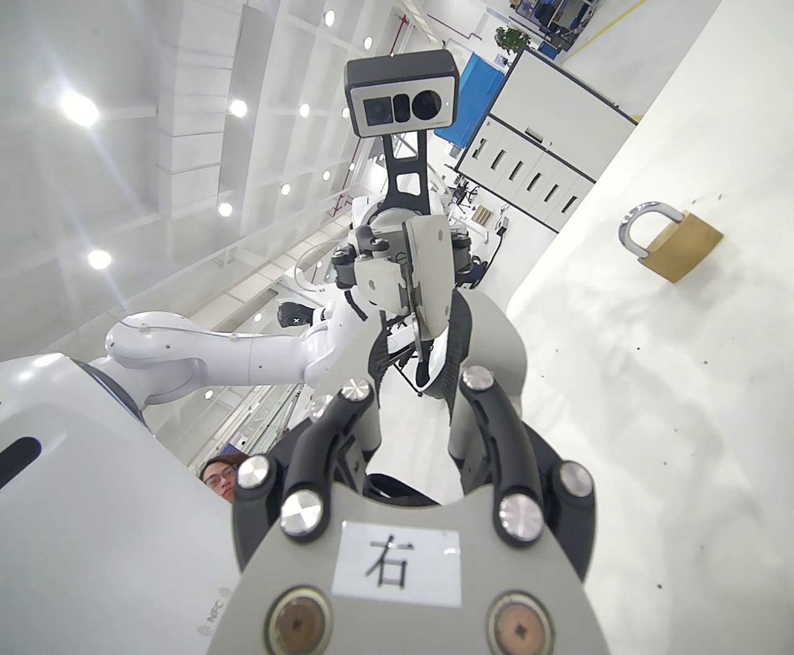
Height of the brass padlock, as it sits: 1.2 inches
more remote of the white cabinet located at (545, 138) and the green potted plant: the green potted plant
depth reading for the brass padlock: 7.9 inches
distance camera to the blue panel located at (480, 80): 85.0 inches
